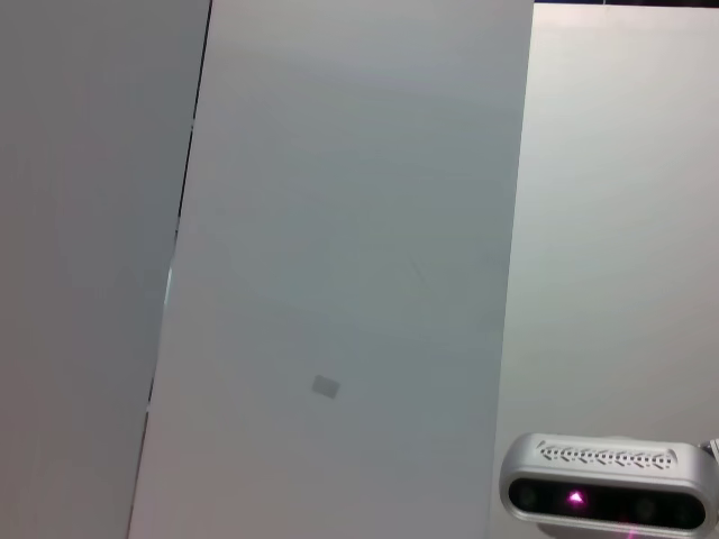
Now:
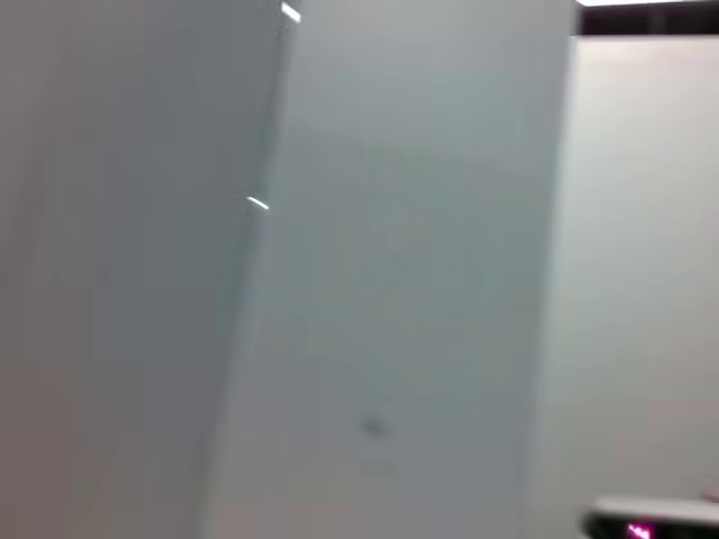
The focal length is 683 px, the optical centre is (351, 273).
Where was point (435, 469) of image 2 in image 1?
[366, 419]
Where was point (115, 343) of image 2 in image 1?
out of view
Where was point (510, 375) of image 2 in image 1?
[449, 318]
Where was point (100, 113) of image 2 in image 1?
out of view
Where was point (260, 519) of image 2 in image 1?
[170, 475]
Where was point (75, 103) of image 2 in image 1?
out of view
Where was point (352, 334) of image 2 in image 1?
[278, 272]
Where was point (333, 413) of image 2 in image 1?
[255, 359]
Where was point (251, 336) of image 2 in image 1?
[163, 273]
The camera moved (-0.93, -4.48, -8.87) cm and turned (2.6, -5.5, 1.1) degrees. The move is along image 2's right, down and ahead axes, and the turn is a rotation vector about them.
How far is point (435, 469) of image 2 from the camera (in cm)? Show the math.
In image 1: (366, 419)
Lens distortion: small
Without the rotation = (366, 419) rotated by (-2.6, 5.5, -1.1) degrees = (436, 452)
Disparity in y = 452 - 469 = -17 px
Pixels from centre = 452 - 273 = 179 px
Depth = (focal length * move down - pixels from centre * move ahead) / disparity = (683 * (-4.48) - 179 * (-8.87)) / (-17) = (-3059.84 - (-1587.73)) / (-17) = -1472.11 / (-17) = 86.6 cm
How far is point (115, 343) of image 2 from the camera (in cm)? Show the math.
In image 1: out of view, so can't triangulate
Estimated depth ~ 63.0 cm
